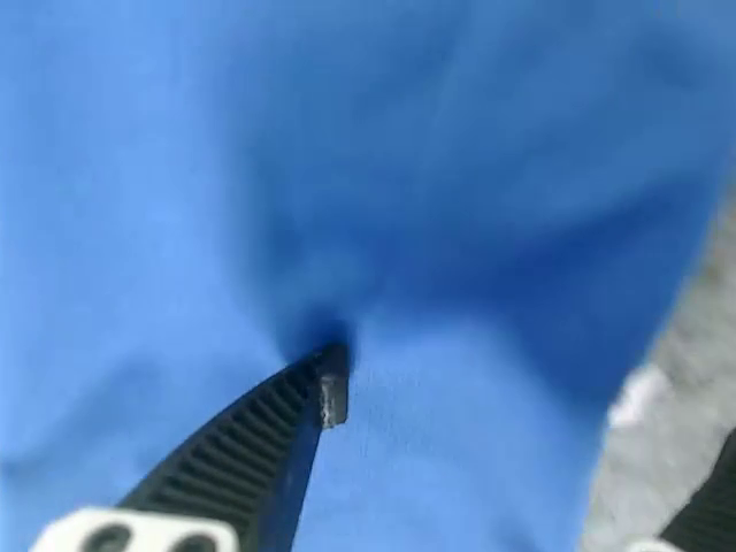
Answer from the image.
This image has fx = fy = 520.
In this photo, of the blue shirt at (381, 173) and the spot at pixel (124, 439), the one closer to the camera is the blue shirt at (381, 173).
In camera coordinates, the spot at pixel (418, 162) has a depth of 11.5 cm.
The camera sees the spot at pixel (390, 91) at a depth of 10.9 cm.
